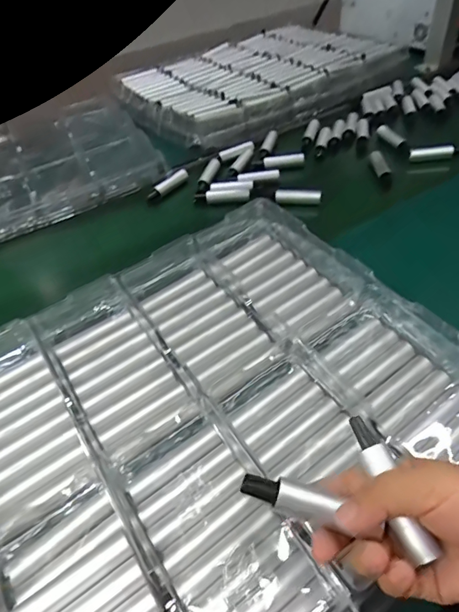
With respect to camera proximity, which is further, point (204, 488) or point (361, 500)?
point (204, 488)

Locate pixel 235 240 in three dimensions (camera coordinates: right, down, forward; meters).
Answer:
(0.008, -0.079, 0.531)

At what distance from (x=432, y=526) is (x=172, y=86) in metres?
0.86

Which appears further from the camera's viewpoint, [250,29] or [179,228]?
[250,29]

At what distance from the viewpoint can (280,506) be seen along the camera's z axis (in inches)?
9.91

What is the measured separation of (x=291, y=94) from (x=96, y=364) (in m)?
0.62

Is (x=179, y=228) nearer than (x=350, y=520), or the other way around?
(x=350, y=520)

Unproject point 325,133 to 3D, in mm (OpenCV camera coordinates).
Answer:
(165, -297, 751)

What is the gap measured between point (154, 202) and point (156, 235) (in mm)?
56

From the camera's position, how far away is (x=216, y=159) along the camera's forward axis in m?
0.71

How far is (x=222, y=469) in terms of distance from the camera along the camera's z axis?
0.34 metres

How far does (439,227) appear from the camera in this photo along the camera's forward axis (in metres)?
0.76

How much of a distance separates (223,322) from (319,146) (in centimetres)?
41.9

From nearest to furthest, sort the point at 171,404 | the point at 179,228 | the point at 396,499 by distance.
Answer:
the point at 396,499 < the point at 171,404 < the point at 179,228

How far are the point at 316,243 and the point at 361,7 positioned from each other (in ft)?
2.93

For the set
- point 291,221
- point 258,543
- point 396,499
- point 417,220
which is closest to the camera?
point 396,499

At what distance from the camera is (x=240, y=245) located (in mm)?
541

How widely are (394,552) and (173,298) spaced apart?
33.0 cm

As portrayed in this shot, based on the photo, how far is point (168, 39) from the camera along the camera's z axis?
1.16 m

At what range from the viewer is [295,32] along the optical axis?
1.03 meters

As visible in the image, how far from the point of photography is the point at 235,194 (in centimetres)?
64.8

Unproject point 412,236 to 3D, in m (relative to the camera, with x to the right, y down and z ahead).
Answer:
(0.343, -0.129, 0.815)

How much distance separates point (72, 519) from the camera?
33.5 centimetres
